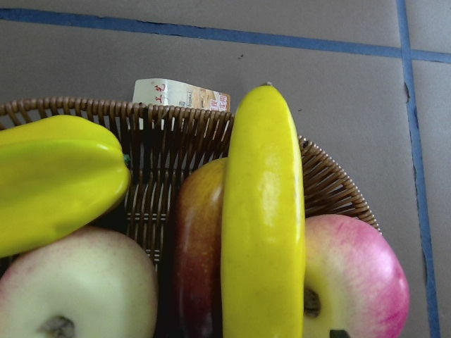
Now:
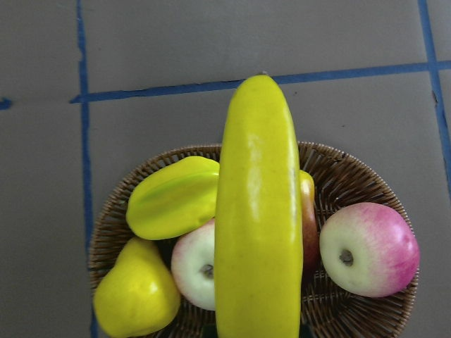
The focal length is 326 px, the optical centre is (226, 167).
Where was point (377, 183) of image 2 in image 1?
[346, 188]
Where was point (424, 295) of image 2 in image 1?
out of view
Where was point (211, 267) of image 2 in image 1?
[67, 321]
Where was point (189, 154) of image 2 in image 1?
[61, 112]
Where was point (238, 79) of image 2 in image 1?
[164, 23]
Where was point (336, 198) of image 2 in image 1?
hidden
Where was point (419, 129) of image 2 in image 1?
[388, 127]
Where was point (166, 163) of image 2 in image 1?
[15, 122]
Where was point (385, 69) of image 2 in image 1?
[354, 46]
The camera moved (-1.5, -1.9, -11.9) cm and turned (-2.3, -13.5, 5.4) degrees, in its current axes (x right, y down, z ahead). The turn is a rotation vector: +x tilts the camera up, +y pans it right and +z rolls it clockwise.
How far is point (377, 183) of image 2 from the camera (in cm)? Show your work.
Match in image 1: (346, 188)
Lens distortion: small
With the camera's turn undone = (346, 188) rotated by (2.3, 13.5, -5.4) degrees = (444, 160)
Disparity in x = 444 - 377 = 67 px
Pixels from centre = 444 - 226 = 218 px
Depth = (focal length * move right - pixels from centre * move ahead) / disparity = (326 * (-1.5) - 218 * (-11.9)) / 67 = (-489 - (-2594.2)) / 67 = 2105.2 / 67 = 31.4 cm
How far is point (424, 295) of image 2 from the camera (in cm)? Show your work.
Match in image 1: out of view, so can't triangulate
Estimated depth ≈ 34.2 cm
